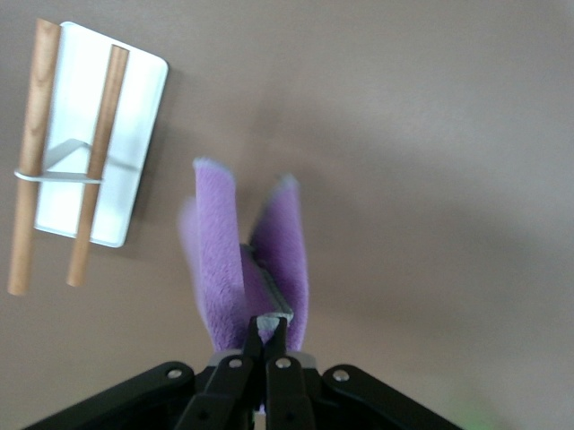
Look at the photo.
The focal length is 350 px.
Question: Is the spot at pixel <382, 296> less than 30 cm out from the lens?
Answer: No

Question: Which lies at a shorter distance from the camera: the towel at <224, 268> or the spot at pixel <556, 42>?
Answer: The towel at <224, 268>

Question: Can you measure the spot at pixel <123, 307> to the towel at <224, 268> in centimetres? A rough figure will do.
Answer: 39 cm

